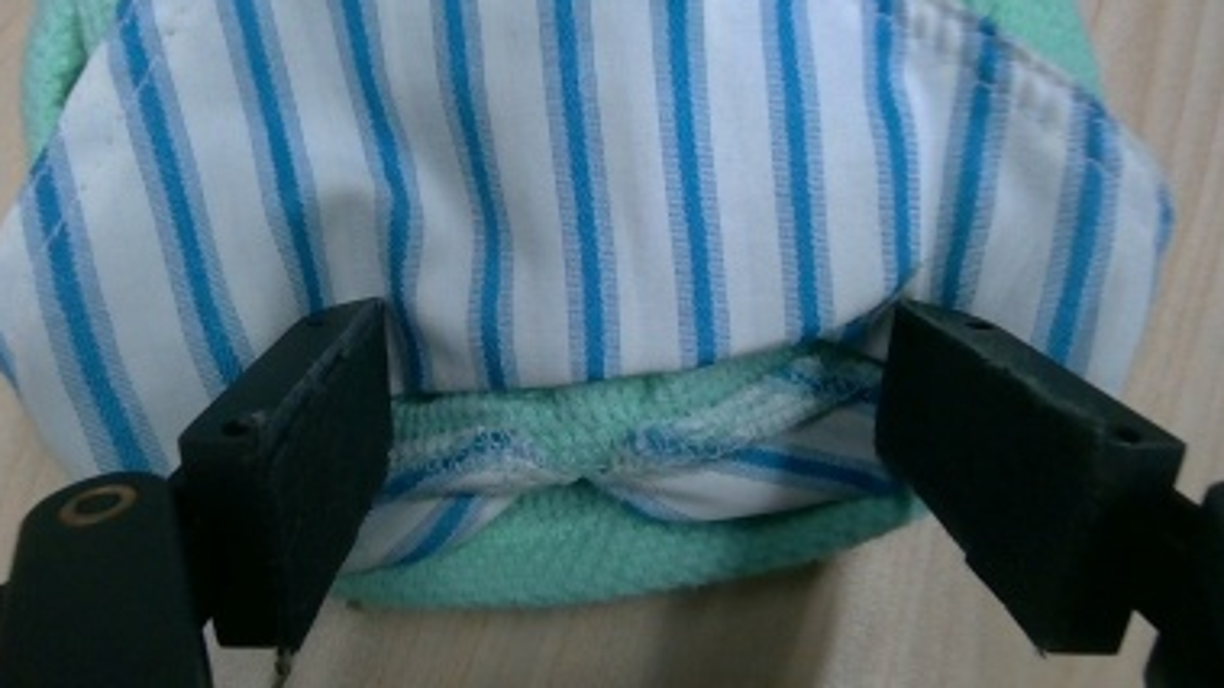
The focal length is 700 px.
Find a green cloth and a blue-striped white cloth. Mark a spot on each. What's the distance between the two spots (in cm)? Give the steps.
Green cloth: at (566, 550), depth ~ 9.5 cm
Blue-striped white cloth: at (634, 134), depth ~ 8.9 cm
Difference in the image plane ~ 5.6 cm
Depth difference = 9.5 - 8.9 = 0.6 cm
Straight-line distance = sqrt(difference in the image plane**2 + depth difference**2) = sqrt(5.6**2 + 0.6**2) = 5.6 cm
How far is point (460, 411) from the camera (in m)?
0.09
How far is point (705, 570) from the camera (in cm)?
10.2
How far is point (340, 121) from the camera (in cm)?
8.9
